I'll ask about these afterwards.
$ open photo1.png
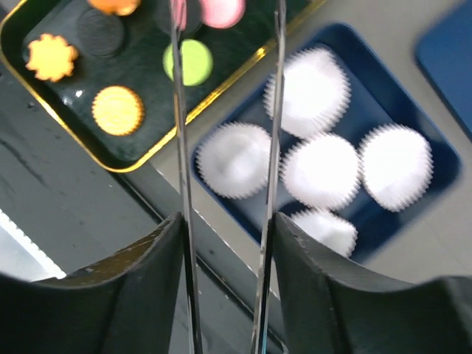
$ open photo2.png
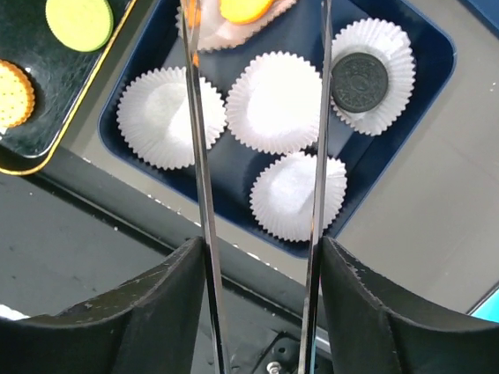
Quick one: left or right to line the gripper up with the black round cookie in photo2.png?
right
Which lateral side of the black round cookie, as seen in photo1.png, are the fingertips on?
right
